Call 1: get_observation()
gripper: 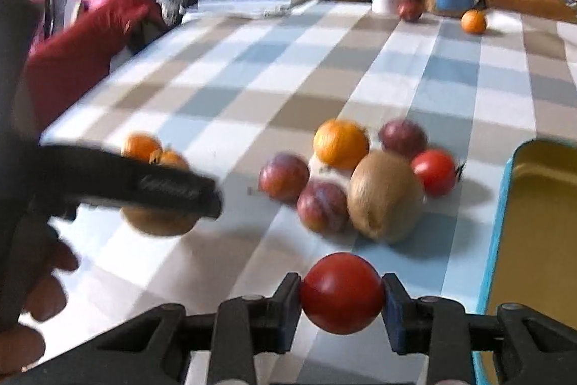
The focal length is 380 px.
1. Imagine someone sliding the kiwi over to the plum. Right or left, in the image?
Left.
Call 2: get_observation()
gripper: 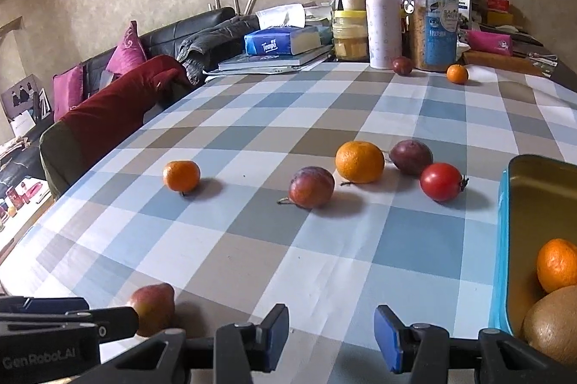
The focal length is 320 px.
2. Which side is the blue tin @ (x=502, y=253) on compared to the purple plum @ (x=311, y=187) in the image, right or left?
Right.
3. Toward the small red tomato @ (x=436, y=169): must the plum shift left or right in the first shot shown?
Right.
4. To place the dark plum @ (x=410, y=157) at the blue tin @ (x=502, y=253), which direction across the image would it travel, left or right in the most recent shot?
Right.
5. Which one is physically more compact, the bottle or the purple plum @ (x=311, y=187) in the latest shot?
The purple plum.
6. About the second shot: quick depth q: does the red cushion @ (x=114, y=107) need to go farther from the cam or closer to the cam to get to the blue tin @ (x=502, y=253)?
Closer.
